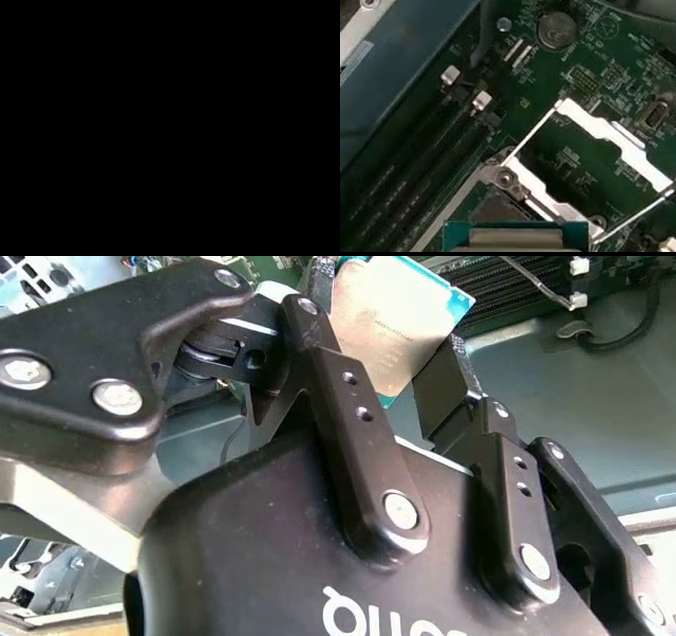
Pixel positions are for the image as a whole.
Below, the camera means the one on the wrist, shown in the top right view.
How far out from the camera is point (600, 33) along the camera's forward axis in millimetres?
267

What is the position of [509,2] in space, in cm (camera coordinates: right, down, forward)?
(0.1, -6.7, 26.4)

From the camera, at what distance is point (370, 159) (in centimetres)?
26.2

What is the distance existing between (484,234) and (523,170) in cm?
11.9

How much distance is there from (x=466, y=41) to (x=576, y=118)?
0.071 metres

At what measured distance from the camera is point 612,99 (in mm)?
270

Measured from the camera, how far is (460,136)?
0.867 ft

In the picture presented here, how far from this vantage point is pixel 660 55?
0.270 meters

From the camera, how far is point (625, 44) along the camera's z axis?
0.269 metres

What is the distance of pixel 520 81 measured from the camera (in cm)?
26.6

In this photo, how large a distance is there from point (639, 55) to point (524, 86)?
6.3cm

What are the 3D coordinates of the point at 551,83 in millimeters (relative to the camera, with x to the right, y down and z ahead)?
(23, -23, 267)

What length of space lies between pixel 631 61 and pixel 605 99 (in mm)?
25

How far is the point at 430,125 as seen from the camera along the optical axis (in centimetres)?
26.3

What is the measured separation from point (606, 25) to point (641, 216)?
10.1 cm

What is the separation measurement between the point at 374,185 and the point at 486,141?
0.064 metres

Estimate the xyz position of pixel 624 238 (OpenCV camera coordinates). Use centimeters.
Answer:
(5.9, 5.7, 27.1)

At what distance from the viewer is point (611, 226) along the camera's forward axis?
0.887ft
